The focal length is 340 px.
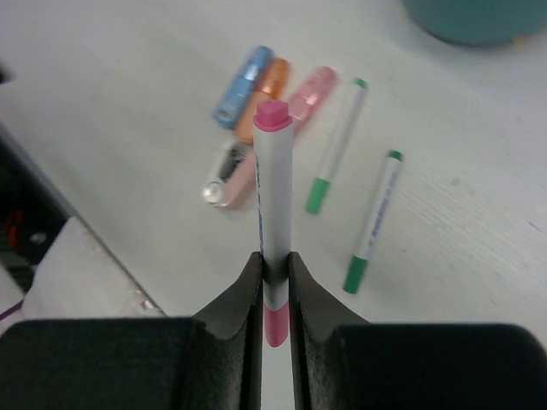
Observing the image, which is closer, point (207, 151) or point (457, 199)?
point (457, 199)

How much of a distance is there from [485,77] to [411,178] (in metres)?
0.10

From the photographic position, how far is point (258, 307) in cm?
10.2

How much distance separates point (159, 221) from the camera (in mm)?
358

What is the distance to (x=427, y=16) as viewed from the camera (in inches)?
9.84

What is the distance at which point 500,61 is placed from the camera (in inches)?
10.28

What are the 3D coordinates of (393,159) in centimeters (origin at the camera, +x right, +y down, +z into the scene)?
(9.8, -3.7, 27.6)

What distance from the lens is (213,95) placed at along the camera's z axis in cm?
34.9

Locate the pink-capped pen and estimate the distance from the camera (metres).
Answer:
(274,196), 0.117 metres

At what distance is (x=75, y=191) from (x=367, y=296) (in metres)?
0.35

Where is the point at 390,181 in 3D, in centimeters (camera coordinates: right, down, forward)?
(9.6, -1.9, 27.7)

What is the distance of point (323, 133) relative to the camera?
30.5 centimetres

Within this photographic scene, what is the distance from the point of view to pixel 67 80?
0.43m

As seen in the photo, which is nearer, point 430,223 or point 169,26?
point 430,223

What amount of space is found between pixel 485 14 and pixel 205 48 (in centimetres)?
25.6

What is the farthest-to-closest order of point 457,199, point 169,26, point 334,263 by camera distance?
point 169,26
point 334,263
point 457,199

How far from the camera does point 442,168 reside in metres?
0.27

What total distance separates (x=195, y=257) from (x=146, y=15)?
281 millimetres
